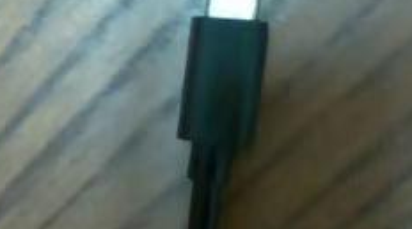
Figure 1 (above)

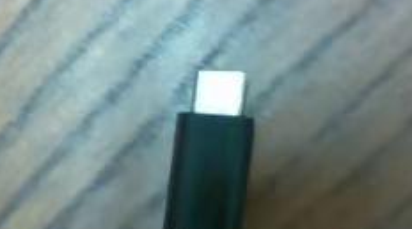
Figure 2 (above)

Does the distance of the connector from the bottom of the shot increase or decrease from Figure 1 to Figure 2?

decrease

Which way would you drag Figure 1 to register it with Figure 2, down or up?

down

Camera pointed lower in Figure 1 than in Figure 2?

yes

